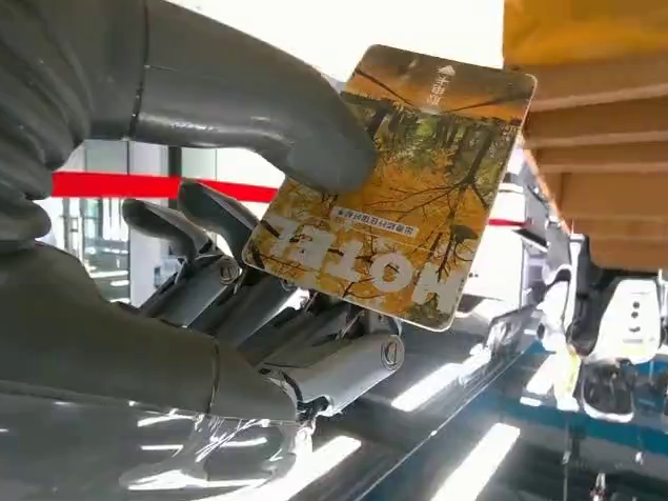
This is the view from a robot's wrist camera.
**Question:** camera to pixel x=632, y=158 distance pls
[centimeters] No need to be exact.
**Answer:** I'd estimate 20 centimeters.

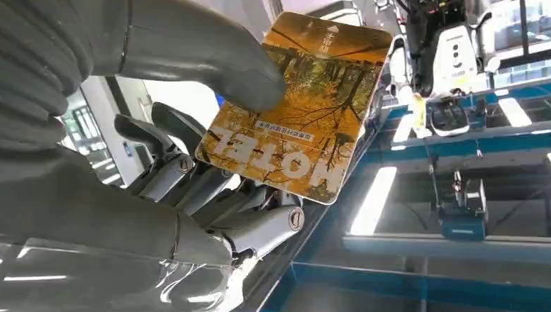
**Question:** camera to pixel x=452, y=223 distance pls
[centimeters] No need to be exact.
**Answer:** I'd estimate 210 centimeters.

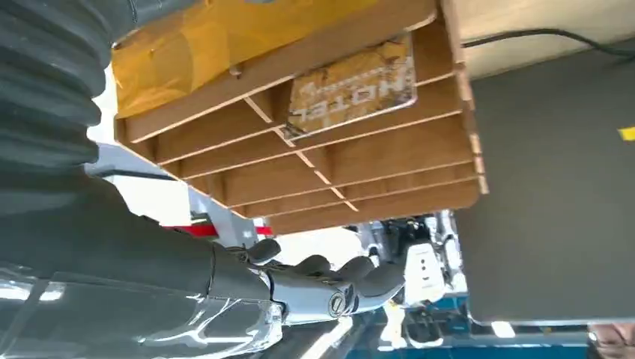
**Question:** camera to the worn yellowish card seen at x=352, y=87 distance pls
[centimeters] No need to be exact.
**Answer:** I'd estimate 13 centimeters.

